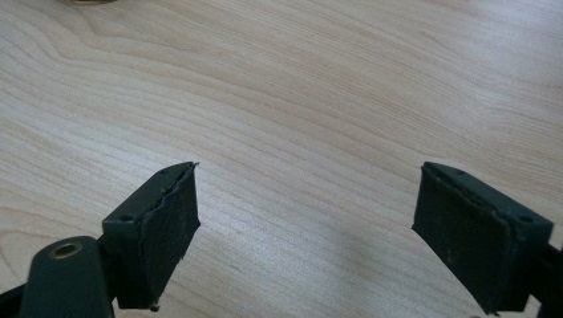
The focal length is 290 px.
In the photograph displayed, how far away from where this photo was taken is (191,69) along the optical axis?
0.172 m

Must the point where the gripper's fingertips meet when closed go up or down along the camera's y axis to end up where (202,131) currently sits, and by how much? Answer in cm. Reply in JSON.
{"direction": "up", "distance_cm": 2.1}

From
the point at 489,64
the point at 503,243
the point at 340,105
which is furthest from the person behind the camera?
the point at 489,64

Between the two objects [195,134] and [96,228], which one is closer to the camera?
[96,228]

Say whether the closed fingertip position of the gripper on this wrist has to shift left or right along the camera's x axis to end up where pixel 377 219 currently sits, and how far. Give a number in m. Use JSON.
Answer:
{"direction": "right", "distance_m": 0.036}

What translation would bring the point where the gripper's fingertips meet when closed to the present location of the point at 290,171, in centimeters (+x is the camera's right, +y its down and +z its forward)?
(-0.4, 0.0, 3.1)

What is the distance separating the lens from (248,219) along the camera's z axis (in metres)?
0.131

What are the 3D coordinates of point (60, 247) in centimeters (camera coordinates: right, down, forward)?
(-4.7, 1.9, 6.0)

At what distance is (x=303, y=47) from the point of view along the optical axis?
0.186 meters

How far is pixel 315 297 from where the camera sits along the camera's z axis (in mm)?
117

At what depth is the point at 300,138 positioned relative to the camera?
0.503 feet

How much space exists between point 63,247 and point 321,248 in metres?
0.094

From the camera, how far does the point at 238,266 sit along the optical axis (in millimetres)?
121

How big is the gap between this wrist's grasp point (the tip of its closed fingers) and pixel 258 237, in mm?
37

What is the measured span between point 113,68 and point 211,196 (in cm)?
10.3

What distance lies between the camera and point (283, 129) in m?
0.155

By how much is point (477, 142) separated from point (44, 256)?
188mm

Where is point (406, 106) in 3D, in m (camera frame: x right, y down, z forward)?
(0.073, -0.030, 0.168)

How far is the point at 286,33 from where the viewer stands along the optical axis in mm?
192

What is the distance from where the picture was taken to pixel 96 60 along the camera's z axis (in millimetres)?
172

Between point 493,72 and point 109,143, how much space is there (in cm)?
23.3

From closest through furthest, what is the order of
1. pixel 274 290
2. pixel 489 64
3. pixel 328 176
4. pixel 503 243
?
pixel 503 243
pixel 274 290
pixel 328 176
pixel 489 64

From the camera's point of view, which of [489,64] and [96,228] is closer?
[96,228]

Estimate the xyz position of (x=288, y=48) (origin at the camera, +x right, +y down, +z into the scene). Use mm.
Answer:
(5, -71, 185)

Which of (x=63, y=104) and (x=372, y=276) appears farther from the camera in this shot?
(x=63, y=104)

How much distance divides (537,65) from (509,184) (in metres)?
0.103

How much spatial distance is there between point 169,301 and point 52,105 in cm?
12.4
